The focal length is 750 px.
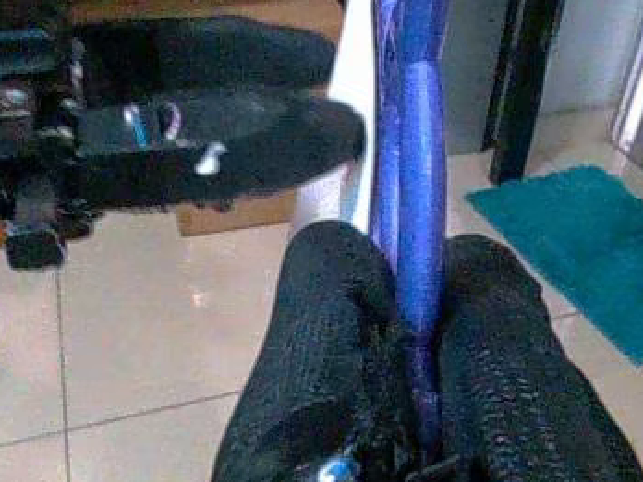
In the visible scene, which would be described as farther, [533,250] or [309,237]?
[533,250]

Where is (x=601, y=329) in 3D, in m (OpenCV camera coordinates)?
(0.444, 0.140, 1.172)

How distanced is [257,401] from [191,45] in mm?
148

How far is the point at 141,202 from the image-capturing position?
166 millimetres

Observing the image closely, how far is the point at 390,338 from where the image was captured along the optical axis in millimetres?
73

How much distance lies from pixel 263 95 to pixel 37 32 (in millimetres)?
52

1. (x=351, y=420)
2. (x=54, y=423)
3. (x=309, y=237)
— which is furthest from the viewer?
(x=54, y=423)

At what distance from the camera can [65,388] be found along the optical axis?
1.109 meters

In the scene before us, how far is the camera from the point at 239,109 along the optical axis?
15.6 centimetres

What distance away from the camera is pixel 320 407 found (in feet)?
0.209

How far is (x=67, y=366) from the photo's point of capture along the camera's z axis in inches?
44.73

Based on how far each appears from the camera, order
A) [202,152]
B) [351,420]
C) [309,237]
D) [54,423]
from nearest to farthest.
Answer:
[351,420], [309,237], [202,152], [54,423]

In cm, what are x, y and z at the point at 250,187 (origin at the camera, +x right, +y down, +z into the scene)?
(-1.6, -1.2, 16.3)

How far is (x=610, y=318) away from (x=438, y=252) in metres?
1.202

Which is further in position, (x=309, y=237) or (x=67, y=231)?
(x=67, y=231)

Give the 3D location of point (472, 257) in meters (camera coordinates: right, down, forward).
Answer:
(0.017, 0.002, 0.086)

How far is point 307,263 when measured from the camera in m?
0.084

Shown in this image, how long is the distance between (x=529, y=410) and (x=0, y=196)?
140mm

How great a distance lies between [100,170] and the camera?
6.29 inches

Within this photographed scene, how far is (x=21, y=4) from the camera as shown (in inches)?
6.62

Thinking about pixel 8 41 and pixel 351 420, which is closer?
pixel 351 420

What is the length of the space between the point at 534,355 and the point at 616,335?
118.7 cm
